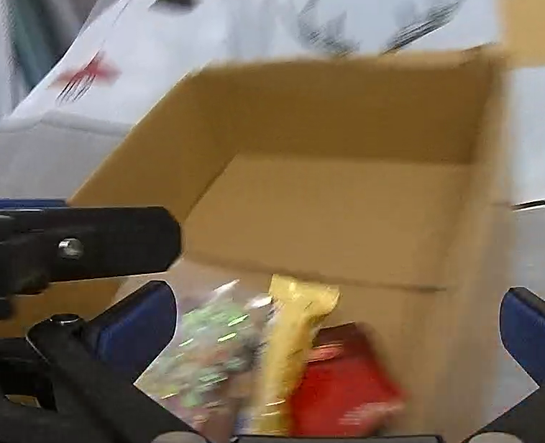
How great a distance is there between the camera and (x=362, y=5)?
0.493 meters

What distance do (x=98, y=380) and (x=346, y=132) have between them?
39.6 centimetres

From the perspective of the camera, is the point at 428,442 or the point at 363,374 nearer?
the point at 428,442

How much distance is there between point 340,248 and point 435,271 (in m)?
0.078

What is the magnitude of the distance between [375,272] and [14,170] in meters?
0.296

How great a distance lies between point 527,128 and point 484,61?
0.345 feet

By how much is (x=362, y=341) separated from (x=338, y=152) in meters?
0.203

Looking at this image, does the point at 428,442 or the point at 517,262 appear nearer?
the point at 428,442

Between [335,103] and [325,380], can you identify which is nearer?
[325,380]

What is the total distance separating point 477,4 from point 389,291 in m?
0.277

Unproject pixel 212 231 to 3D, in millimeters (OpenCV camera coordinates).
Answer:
(-51, 9, 460)

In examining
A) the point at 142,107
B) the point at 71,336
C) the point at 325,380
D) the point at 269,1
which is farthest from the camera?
the point at 269,1

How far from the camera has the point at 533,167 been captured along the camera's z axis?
1.344 feet

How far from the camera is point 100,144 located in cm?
43.1

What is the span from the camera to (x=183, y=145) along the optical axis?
475mm

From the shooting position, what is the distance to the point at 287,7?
0.535 meters

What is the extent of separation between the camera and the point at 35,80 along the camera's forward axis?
0.893m

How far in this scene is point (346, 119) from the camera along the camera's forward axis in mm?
439

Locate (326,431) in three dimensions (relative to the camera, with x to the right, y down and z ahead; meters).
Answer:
(0.026, 0.111, 0.269)

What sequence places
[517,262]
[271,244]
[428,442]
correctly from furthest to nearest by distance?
[271,244]
[517,262]
[428,442]

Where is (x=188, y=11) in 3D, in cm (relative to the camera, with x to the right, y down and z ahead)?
(-9.8, -22.8, 55.8)

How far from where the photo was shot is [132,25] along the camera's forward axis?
54.9cm

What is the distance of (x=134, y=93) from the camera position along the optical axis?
473 mm
